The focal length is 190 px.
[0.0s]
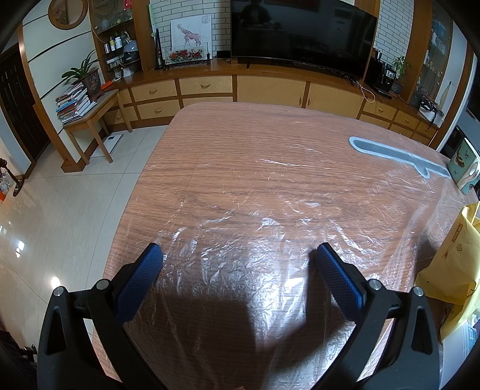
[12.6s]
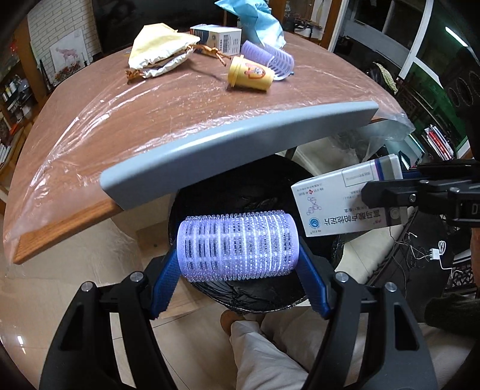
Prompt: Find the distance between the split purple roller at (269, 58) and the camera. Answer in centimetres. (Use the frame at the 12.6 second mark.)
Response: Roughly 15.5 cm.

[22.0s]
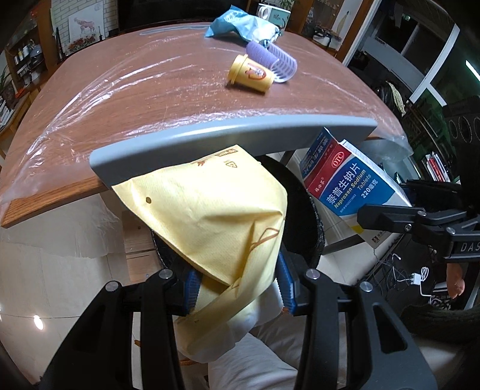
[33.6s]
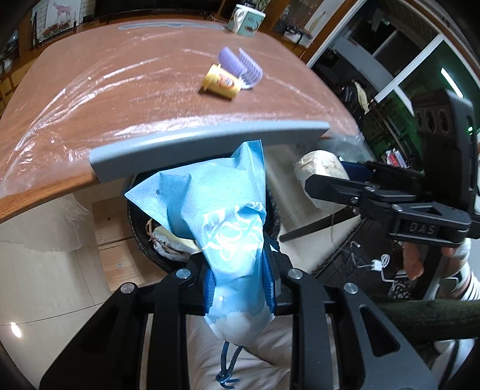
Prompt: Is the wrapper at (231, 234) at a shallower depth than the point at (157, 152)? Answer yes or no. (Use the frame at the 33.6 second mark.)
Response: yes

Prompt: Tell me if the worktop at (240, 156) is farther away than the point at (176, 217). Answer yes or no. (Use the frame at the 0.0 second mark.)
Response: yes

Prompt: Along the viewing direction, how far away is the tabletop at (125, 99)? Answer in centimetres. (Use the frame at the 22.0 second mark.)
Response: Looks like 13.3 cm.

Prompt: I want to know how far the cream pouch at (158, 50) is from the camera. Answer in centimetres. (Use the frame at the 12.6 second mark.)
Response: 15.9 cm or so.

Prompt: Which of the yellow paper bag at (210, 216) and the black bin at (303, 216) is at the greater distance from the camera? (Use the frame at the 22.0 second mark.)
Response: The black bin is further away.

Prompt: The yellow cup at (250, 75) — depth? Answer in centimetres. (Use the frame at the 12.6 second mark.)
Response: Roughly 14.7 cm from the viewpoint.

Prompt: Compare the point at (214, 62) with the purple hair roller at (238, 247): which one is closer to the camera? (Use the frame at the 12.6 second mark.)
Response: The purple hair roller at (238, 247), it seems.

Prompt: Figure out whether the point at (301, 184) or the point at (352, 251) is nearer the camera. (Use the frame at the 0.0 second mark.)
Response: That's the point at (352, 251).

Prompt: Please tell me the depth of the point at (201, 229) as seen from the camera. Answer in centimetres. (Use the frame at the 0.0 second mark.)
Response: It's 12.3 cm away.

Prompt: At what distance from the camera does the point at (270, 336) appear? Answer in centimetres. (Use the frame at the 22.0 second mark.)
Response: 34.1 cm.

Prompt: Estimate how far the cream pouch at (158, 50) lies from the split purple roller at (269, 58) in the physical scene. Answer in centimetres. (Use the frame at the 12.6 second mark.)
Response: Roughly 13.9 cm in a straight line.

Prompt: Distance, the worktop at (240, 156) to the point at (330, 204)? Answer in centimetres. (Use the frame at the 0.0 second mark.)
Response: Estimated: 8.8 cm.

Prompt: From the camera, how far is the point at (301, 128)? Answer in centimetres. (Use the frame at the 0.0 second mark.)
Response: Roughly 19.2 cm from the viewpoint.

